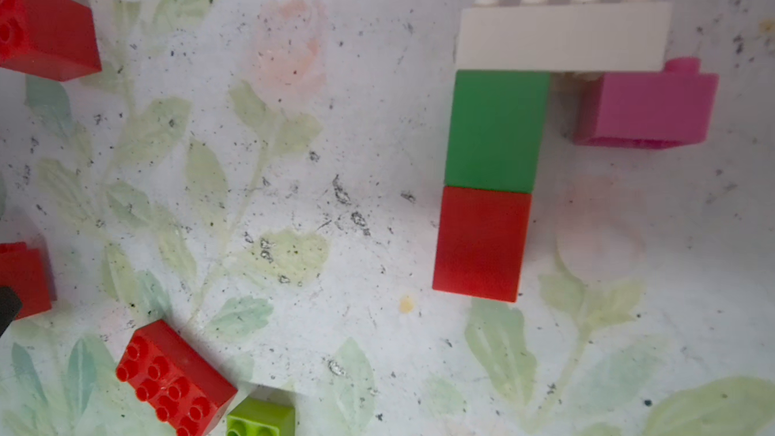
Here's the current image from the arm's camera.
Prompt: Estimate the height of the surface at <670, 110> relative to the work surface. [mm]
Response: 31

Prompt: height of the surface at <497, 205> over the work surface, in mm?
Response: 32

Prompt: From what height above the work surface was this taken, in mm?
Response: 182

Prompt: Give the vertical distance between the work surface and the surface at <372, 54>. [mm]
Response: 0

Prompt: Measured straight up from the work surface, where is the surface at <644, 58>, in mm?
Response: 31

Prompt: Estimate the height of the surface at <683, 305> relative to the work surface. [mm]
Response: 0

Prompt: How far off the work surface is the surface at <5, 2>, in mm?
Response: 39

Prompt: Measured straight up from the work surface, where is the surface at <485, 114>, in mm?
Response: 31

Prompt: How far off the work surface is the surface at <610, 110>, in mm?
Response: 31

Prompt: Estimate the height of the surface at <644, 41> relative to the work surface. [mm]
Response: 31

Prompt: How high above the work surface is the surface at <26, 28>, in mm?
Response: 36

